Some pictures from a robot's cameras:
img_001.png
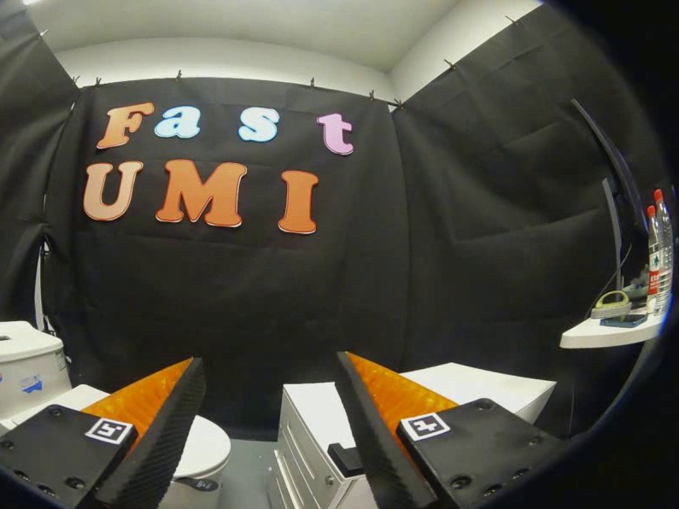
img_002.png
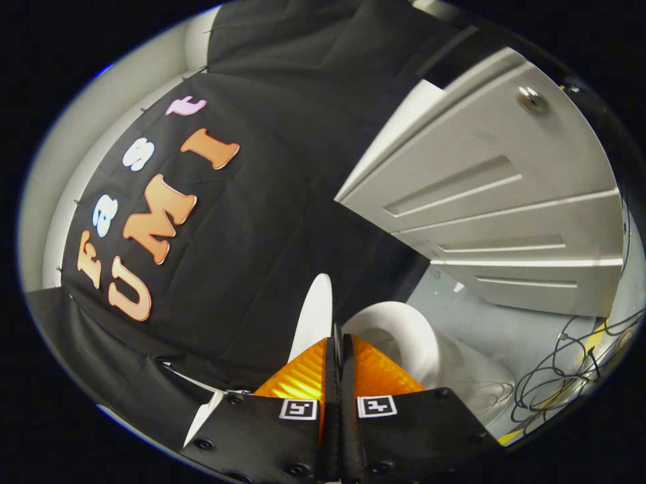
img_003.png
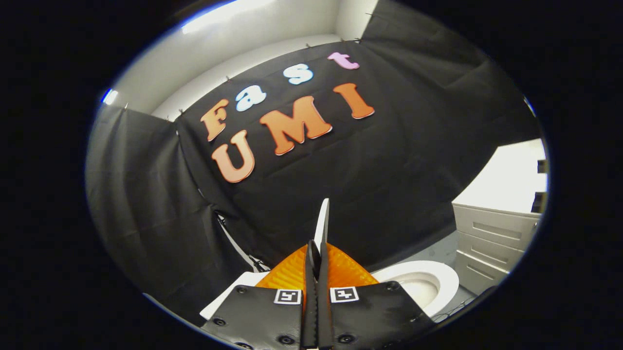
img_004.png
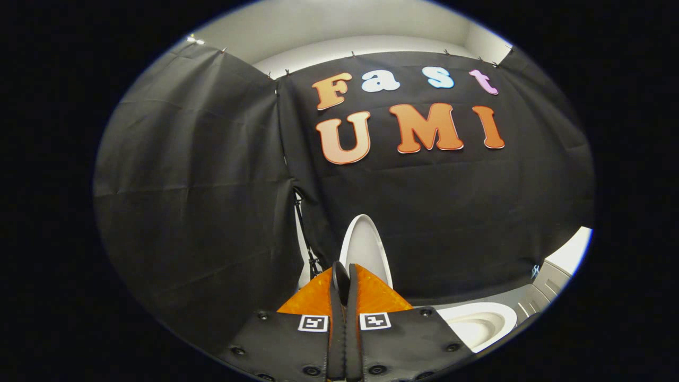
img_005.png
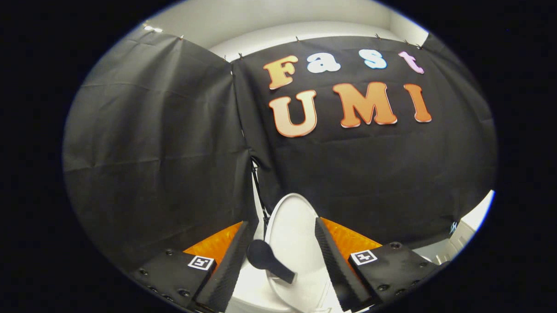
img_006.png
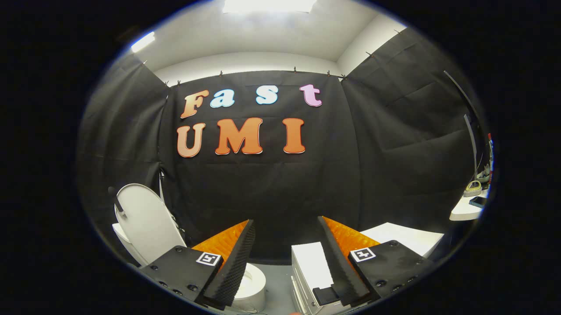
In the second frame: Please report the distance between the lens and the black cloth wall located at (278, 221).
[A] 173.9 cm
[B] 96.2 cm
[B]
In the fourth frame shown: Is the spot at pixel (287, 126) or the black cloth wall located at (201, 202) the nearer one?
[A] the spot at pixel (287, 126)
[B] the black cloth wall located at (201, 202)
[B]
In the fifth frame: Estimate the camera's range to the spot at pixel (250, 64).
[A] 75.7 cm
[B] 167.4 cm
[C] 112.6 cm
[C]
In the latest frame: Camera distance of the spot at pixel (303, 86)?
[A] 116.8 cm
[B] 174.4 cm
[A]
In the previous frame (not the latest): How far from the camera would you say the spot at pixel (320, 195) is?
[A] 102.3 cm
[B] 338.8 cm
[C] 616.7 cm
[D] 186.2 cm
[A]
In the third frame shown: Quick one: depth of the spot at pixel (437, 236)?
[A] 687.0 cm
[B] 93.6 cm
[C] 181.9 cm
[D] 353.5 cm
[B]
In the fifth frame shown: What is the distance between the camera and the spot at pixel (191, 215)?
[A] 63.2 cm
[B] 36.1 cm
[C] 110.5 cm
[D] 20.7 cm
[A]
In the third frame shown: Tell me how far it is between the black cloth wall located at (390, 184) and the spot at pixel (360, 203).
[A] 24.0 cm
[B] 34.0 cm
[A]
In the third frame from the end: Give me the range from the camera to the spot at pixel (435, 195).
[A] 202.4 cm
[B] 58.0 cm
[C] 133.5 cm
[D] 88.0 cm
[D]
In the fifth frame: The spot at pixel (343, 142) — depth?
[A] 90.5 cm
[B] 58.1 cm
[A]
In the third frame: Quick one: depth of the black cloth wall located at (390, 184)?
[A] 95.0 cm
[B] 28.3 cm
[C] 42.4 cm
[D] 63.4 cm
[A]
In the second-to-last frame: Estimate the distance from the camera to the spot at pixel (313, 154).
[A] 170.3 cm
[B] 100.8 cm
[B]
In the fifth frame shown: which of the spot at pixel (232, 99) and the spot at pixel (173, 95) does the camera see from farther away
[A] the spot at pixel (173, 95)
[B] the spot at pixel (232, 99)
[B]
